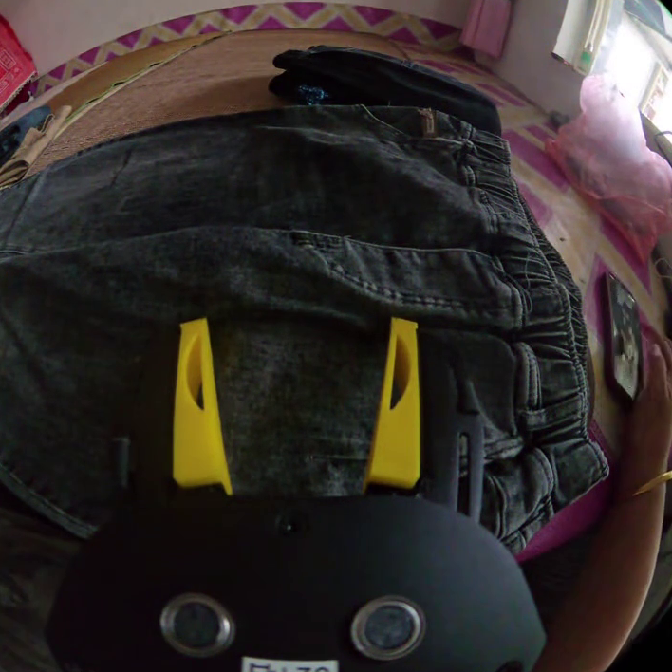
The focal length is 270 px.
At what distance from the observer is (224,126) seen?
0.33 metres

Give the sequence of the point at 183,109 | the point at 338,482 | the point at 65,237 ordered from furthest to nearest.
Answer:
the point at 183,109, the point at 65,237, the point at 338,482

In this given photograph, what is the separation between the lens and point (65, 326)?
0.18 metres

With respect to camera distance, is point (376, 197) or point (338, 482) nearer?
point (338, 482)

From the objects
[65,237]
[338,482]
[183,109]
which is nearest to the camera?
[338,482]

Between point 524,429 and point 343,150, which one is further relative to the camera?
point 343,150

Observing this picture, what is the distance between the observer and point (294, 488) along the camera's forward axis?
173 millimetres

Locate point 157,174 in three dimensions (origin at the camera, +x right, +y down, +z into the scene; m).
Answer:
(-0.250, -0.231, 0.286)

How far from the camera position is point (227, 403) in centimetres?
18.4

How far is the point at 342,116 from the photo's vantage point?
0.32m

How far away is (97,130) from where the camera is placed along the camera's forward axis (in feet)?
1.13

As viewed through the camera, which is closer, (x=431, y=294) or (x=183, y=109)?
(x=431, y=294)

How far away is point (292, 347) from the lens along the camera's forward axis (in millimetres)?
202

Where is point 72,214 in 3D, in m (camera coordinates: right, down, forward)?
(-0.383, -0.175, 0.246)

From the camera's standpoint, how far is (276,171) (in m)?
0.29

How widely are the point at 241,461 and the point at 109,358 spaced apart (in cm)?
14.8

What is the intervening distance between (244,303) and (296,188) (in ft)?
0.55

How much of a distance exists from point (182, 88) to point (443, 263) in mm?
774

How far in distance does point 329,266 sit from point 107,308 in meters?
0.20

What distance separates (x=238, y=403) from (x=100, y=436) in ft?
0.44

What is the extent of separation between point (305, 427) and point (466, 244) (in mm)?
223

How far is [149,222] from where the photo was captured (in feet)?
0.84

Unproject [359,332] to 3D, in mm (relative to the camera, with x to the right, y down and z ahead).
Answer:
(19, -3, 214)
